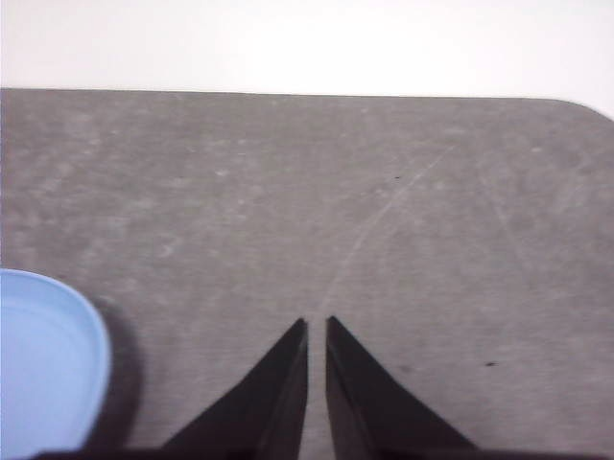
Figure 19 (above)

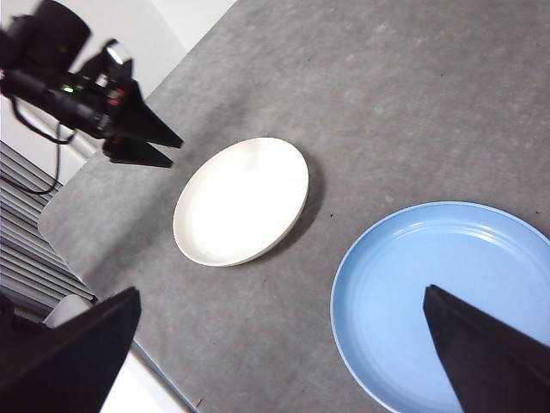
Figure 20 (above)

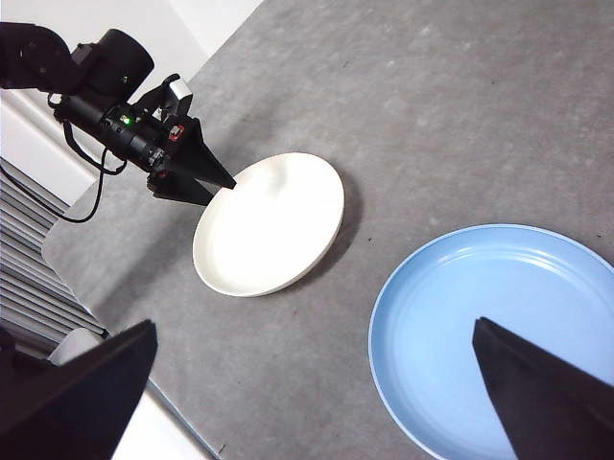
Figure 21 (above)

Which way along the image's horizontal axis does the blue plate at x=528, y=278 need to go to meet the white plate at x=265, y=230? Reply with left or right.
left

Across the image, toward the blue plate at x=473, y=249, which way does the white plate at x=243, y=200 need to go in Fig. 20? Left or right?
right

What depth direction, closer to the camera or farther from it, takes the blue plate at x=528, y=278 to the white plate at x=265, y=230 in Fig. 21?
farther

